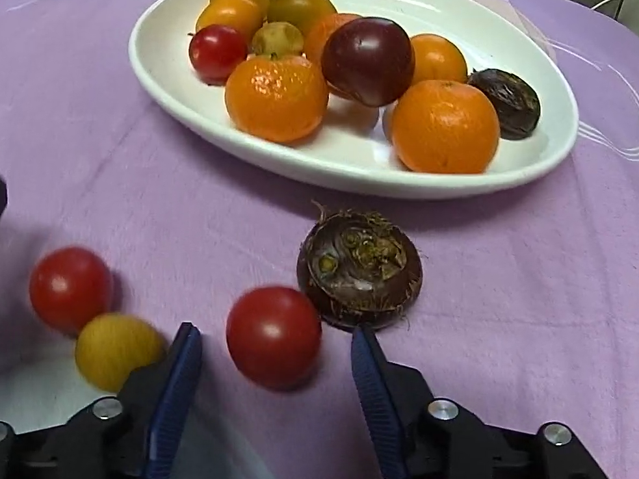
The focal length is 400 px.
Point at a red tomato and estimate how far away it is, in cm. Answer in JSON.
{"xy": [273, 329], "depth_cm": 10.7}
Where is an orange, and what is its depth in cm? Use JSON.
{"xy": [446, 124], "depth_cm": 13.6}
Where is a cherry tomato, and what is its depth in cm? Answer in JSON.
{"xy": [215, 48], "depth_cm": 18.3}
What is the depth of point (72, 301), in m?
0.11
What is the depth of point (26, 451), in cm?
6.2
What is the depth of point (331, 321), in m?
0.12
